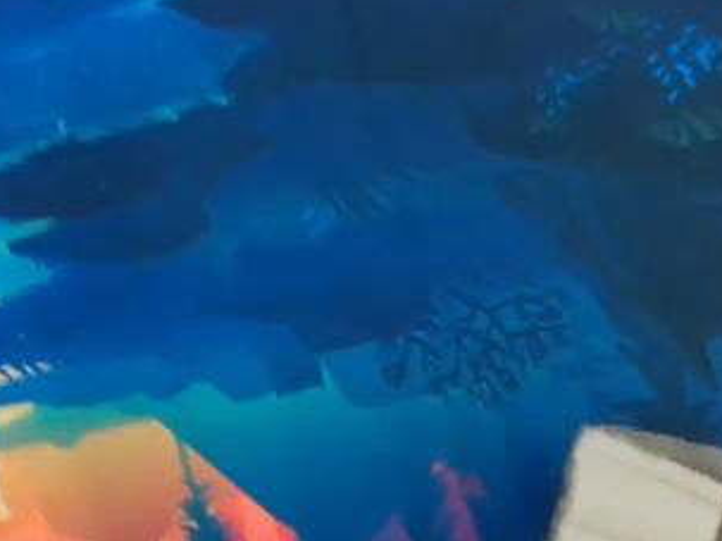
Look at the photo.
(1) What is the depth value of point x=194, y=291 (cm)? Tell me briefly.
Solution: The camera is separated from point x=194, y=291 by 42.1 cm.
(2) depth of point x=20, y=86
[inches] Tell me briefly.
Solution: Point x=20, y=86 is at a depth of 16.6 in.
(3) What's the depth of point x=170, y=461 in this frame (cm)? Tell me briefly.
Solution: Along the camera's viewing axis, point x=170, y=461 is 41.6 cm out.
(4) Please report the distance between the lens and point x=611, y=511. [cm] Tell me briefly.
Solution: The distance from the camera to point x=611, y=511 is 28.5 cm.
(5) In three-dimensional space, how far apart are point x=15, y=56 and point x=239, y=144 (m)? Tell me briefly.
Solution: A straight line from point x=15, y=56 to point x=239, y=144 would be 0.091 m long.
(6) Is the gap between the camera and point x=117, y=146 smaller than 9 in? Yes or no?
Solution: No.
